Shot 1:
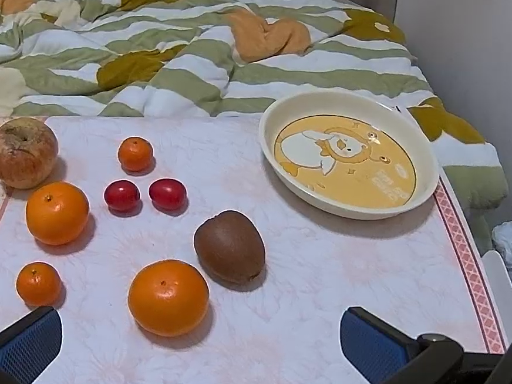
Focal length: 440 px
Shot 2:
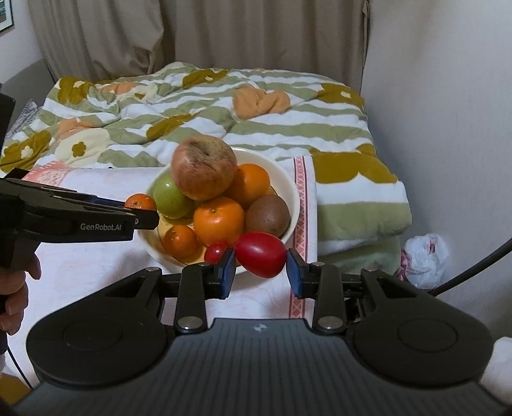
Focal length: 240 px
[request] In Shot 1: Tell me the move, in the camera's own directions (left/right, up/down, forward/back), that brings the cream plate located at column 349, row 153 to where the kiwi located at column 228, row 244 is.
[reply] left by 146 mm, down by 89 mm and back by 122 mm
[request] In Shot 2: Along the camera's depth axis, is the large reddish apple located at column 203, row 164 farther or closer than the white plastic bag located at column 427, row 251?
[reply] closer
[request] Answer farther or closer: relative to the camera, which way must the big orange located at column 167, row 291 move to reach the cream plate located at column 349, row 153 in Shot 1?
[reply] farther
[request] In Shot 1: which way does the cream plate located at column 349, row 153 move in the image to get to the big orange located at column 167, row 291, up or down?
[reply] down
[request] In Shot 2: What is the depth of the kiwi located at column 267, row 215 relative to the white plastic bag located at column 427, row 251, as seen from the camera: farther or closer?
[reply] closer
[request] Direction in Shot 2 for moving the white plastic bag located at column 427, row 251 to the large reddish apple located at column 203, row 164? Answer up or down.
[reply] up
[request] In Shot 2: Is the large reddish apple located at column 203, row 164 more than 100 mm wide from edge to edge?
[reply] nope
